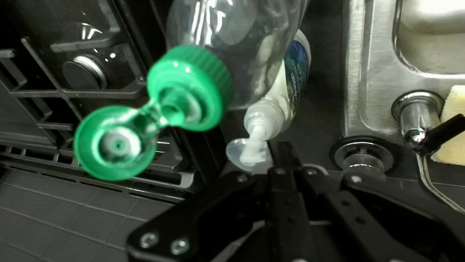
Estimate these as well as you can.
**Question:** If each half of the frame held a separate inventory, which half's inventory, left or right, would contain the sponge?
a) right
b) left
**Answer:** a

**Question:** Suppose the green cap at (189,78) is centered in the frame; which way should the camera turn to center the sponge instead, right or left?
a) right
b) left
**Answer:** a

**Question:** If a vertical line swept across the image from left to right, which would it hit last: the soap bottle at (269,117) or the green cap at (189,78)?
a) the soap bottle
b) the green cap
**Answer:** a

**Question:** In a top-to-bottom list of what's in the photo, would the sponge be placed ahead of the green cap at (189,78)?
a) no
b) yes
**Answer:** a

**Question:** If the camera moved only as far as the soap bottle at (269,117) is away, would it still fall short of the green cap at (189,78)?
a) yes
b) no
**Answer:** b

